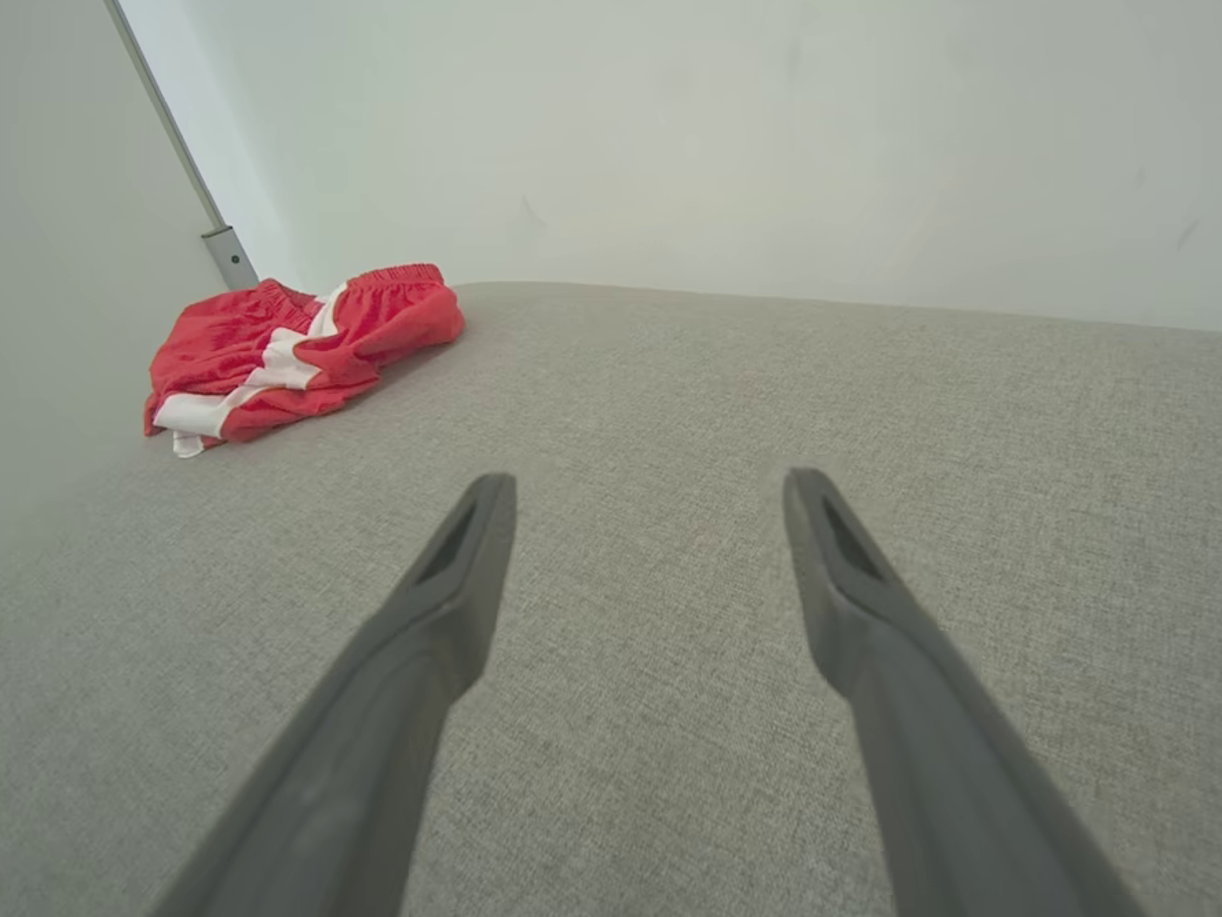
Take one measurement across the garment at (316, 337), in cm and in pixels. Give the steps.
Physical span ≈ 19.4 cm
Edges: (147, 397), (452, 291)
Span in pixels = √((452 - 147)² + (397 - 291)²) = 323 px
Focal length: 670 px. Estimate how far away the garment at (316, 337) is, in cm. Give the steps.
Distance from the camera = focal length · physical span / span in pixels = 670 · 19.4 / 323 = 40.2 cm
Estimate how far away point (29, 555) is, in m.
0.344
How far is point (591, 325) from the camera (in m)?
0.432
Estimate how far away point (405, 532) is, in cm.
27.2
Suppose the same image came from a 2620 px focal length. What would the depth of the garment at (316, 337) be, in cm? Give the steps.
Distance from the camera = focal length · physical span / span in pixels = 2620 · 19.4 / 323 = 157.4 cm
